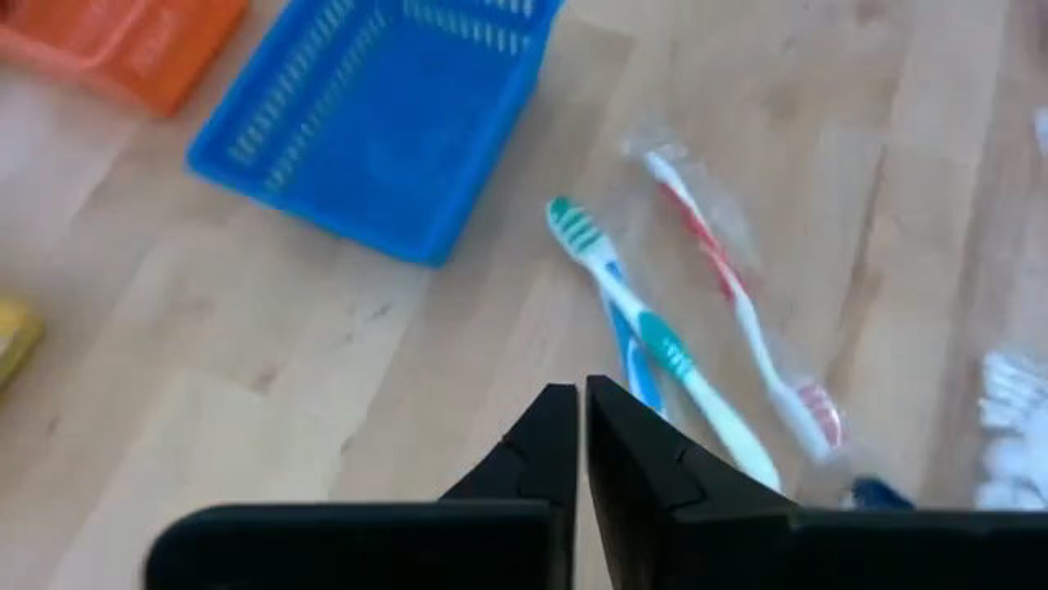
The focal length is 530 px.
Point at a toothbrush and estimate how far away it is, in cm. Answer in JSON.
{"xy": [580, 236], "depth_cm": 25.1}
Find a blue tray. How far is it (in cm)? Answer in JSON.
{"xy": [354, 133], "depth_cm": 27.3}
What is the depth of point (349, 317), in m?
0.247
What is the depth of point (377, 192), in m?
0.263
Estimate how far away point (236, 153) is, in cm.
22.6
